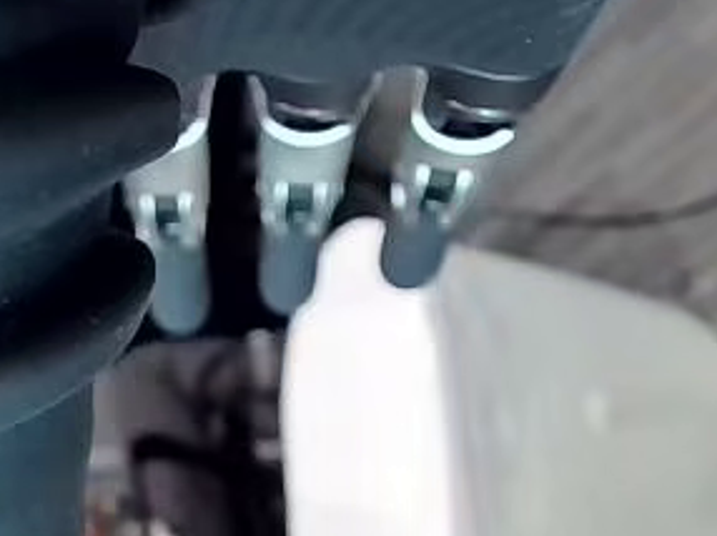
farther from lens, the spot at pixel (404, 6) or the spot at pixel (685, 159):
the spot at pixel (685, 159)
depth at the spot at pixel (510, 33):
0.097 metres
farther object (the spot at pixel (186, 256) | the spot at pixel (668, 63)):
the spot at pixel (668, 63)
the spot at pixel (424, 108) distance from viewpoint:
0.134 metres
the spot at pixel (309, 151) depth estimate:
0.150 metres
